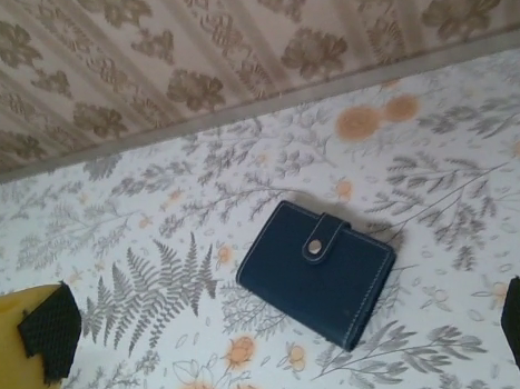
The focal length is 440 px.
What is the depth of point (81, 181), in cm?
51.3
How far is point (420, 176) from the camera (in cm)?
34.3
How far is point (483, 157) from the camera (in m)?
0.33
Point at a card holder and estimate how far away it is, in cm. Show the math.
Pixel: (317, 273)
Edge pixels: (291, 317), (343, 221)
Apparent size = √((343 − 291)² + (317 − 221)²) = 109 px
Physical size ≈ 7.7 cm
Distance = focal length × physical size ÷ apparent size = 440 × 7.7 ÷ 109 = 31.1 cm
